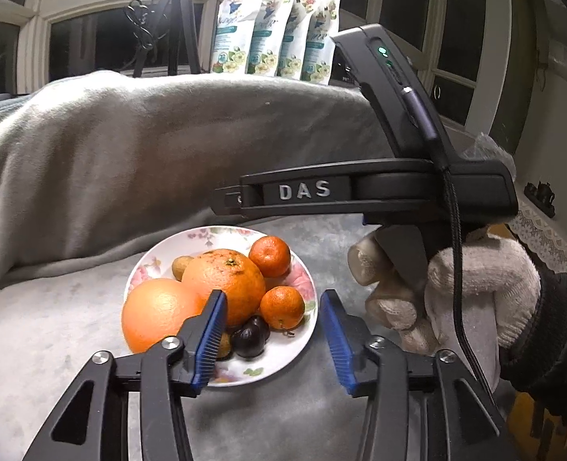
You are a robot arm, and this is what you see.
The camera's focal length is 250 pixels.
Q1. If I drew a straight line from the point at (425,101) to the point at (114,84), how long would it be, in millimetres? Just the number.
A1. 255

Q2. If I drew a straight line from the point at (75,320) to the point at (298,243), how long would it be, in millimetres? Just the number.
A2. 287

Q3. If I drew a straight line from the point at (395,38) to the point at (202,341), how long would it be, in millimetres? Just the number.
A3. 1764

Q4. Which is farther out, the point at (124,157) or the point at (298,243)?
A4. point at (298,243)

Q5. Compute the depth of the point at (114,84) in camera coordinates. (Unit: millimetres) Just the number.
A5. 165

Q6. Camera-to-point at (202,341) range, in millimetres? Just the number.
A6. 81

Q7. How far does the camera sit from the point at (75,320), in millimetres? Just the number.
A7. 170

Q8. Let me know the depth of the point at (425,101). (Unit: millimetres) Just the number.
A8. 82

